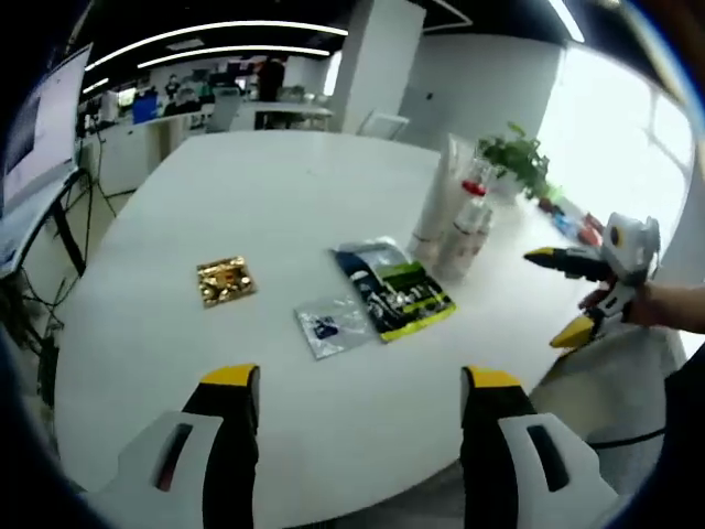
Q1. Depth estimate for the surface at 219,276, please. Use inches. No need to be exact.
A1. 10

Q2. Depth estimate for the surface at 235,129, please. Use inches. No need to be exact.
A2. 67

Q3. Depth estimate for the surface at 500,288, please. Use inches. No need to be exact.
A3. 14

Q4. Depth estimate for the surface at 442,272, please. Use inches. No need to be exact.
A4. 13

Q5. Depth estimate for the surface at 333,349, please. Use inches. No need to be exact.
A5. 8

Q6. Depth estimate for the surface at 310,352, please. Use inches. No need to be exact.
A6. 8

